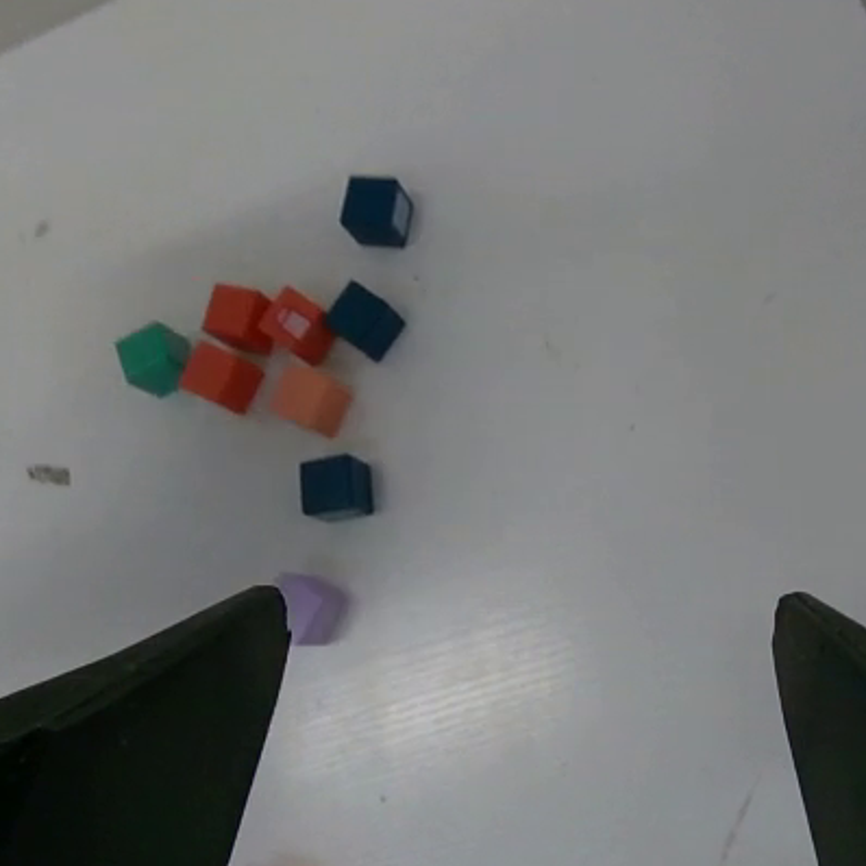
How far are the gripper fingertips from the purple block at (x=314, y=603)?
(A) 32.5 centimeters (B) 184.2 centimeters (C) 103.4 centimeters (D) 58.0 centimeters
A
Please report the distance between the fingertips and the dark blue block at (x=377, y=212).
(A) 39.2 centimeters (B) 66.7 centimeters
A
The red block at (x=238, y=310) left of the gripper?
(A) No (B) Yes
B
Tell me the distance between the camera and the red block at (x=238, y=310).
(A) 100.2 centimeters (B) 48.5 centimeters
B
